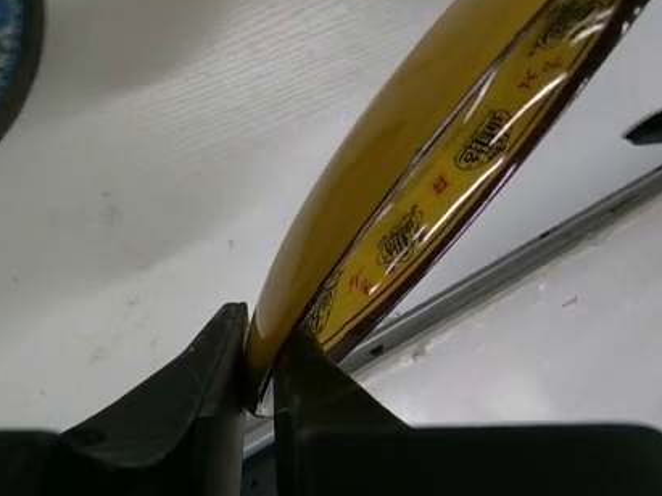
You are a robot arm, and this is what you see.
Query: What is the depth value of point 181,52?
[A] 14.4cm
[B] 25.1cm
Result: [B] 25.1cm
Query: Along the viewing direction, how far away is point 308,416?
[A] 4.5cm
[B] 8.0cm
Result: [B] 8.0cm
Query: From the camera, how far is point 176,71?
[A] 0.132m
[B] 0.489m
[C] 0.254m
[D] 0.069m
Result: [C] 0.254m
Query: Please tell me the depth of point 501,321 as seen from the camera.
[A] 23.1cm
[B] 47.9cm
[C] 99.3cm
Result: [B] 47.9cm
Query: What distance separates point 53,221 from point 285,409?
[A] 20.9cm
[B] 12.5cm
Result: [A] 20.9cm
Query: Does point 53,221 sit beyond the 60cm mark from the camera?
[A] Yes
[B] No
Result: [B] No
